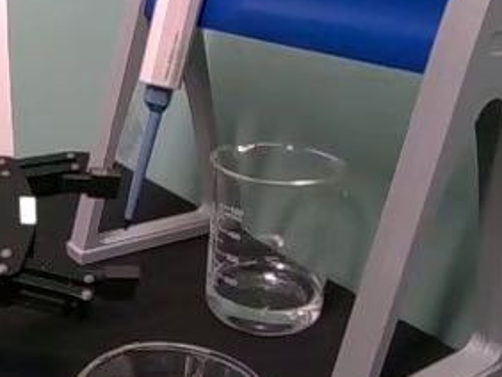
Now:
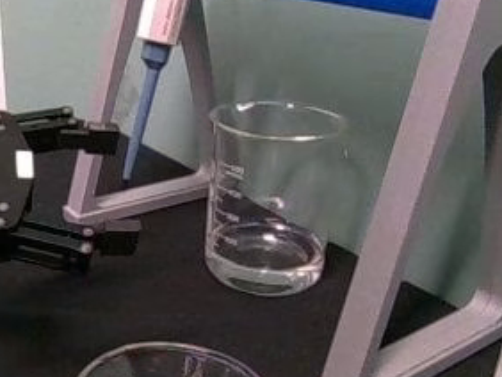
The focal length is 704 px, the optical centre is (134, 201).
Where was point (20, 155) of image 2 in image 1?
[23, 201]
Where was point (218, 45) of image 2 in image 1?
[220, 84]
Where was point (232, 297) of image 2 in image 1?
[231, 336]
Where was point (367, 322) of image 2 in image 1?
[364, 361]
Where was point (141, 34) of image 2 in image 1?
[144, 78]
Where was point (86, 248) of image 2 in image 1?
[86, 294]
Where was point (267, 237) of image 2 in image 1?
[267, 276]
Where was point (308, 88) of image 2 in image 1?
[309, 128]
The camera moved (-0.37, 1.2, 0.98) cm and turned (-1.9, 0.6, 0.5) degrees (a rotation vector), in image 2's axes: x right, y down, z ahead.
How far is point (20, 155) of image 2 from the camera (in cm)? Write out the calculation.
Match in image 1: (23, 201)
Lens distortion: small
Corrected for the turn = (23, 201) rotated by (1.9, -0.6, -0.5) degrees = (15, 179)
Shift in y = 179 - 155 = 24 px
Pixels from centre = 179 - 201 = -22 px
Depth = (focal length * move down - pixels from centre * move ahead) / shift = (704 * 1.2 - (-22) * 0.98) / 24 = (844.8 - (-21.56)) / 24 = 866.36 / 24 = 36.1 cm
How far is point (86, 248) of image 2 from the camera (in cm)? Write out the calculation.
Match in image 1: (86, 294)
Lens distortion: small
Corrected for the turn = (86, 294) rotated by (1.9, -0.6, -0.5) degrees = (79, 271)
Shift in y = 271 - 248 = 23 px
Pixels from centre = 271 - 201 = 70 px
Depth = (focal length * move down - pixels from centre * move ahead) / shift = (704 * 1.2 - 70 * 0.98) / 23 = (844.8 - 68.6) / 23 = 776.2 / 23 = 33.7 cm
